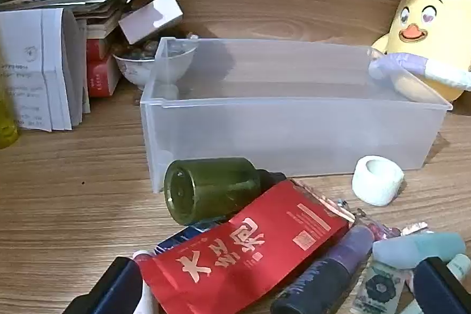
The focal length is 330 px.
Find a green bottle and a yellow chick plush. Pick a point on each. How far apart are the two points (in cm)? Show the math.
Green bottle: pixel (209, 190), depth ~ 19.7 cm
Yellow chick plush: pixel (436, 46), depth ~ 36.7 cm
Difference in the image plane ~ 29.9 cm
Depth difference = 36.7 - 19.7 = 17.0 cm
Distance = sqrt(difference in the image plane**2 + depth difference**2) = sqrt(29.9**2 + 17.0**2) = 34.4 cm
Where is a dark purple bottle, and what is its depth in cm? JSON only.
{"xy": [327, 287], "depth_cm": 16.5}
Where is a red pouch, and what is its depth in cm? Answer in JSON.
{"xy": [247, 257], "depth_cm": 18.5}
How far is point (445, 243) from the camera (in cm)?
20.3
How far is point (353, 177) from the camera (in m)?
0.288
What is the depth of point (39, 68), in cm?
24.7
